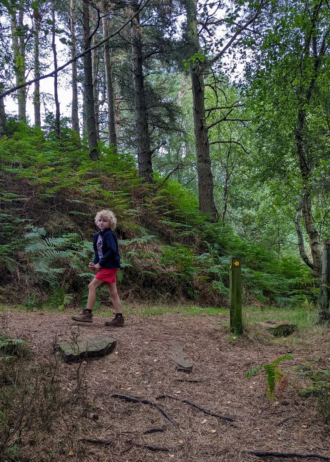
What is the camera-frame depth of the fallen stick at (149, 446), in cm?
248.0
